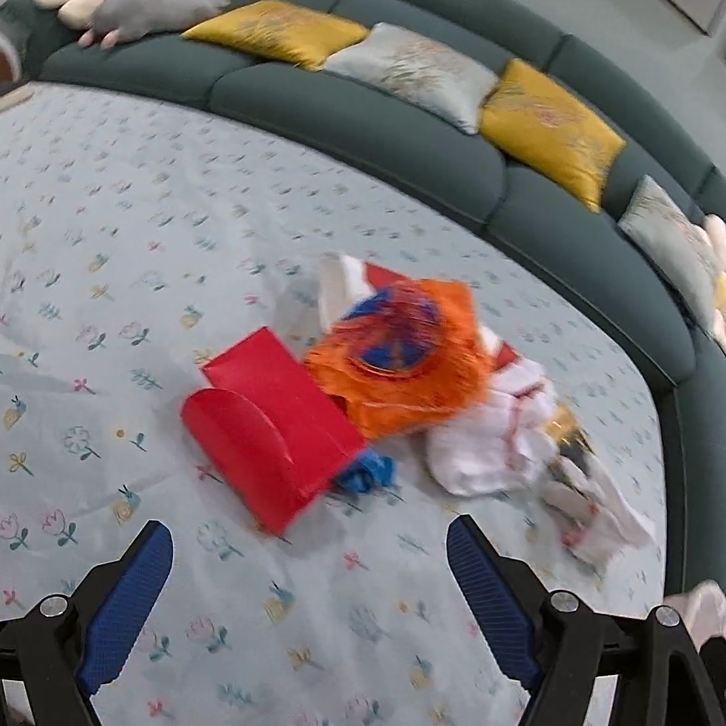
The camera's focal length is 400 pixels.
1. Do you know how wide the red paper box @ (266,426) is? Give it in cm.
about 8.9 centimeters
